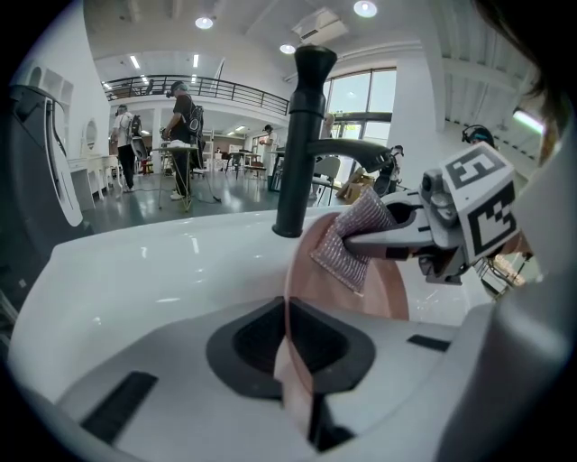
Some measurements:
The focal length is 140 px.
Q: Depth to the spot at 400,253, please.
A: 11 centimetres
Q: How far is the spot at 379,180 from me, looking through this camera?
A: 246 centimetres
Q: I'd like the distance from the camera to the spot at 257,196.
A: 219 centimetres
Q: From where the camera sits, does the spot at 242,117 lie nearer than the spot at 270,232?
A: no
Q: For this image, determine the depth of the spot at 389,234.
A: 12 centimetres
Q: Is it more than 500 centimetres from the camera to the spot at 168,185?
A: no
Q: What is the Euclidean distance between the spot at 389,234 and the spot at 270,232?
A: 14 centimetres
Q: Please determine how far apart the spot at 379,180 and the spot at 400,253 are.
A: 318 centimetres
